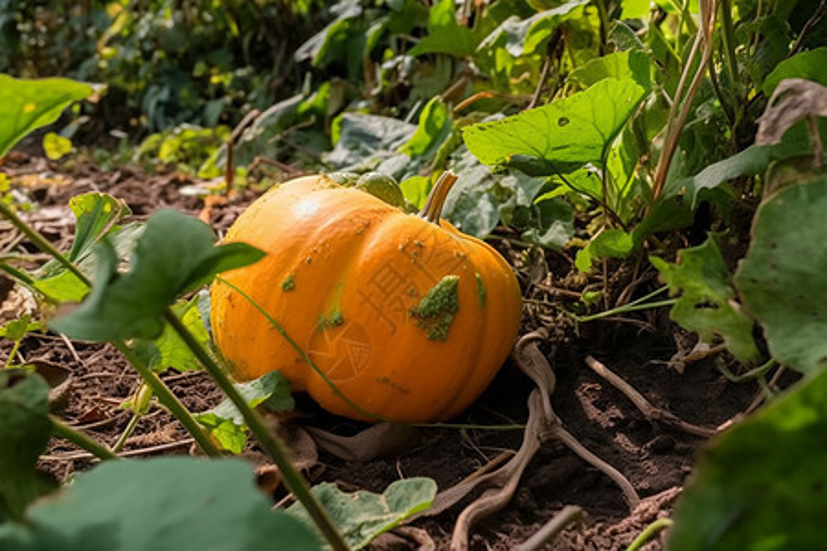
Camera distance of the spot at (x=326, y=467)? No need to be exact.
1.3 metres
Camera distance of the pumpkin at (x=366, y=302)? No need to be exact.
1.3 metres
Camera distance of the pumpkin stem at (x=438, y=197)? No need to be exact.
1.4 metres
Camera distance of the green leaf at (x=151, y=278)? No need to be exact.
0.9 metres
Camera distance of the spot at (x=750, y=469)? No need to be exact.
0.8 metres
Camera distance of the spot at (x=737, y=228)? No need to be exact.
1.4 metres
